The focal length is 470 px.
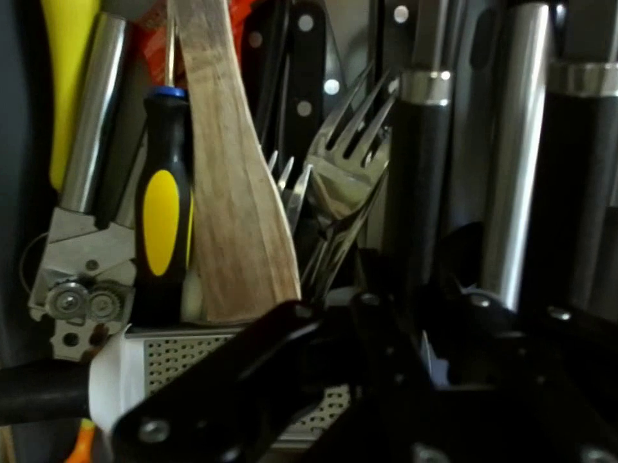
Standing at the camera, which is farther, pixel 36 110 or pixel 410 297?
pixel 36 110

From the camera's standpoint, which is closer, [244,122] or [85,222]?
[244,122]

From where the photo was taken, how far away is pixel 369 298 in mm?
128

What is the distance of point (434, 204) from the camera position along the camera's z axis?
0.141 m

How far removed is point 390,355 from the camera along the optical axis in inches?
3.80

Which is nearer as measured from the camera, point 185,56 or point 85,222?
point 185,56

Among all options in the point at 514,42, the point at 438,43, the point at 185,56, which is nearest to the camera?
the point at 438,43

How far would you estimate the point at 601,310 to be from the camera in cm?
21.5

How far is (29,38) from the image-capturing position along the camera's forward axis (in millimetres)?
237

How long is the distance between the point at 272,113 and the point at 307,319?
140 mm

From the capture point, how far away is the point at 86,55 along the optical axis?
234 millimetres

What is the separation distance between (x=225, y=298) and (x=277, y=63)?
114 millimetres

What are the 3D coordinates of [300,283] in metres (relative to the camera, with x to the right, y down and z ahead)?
(-0.005, 0.027, 0.245)

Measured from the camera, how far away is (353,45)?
0.236m

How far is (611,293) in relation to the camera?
8.35 inches

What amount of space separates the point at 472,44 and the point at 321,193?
0.321ft

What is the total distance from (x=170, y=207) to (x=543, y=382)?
0.175 meters

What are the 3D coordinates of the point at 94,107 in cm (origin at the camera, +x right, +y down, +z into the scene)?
(-10.6, -6.1, 23.4)

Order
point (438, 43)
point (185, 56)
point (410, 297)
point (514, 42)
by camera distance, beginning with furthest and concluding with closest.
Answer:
point (185, 56), point (514, 42), point (410, 297), point (438, 43)

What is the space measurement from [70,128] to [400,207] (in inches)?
7.27

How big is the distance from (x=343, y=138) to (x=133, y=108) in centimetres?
10.9

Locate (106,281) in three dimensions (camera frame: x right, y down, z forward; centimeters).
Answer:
(-10.6, 2.6, 24.8)

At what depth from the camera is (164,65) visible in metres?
0.226
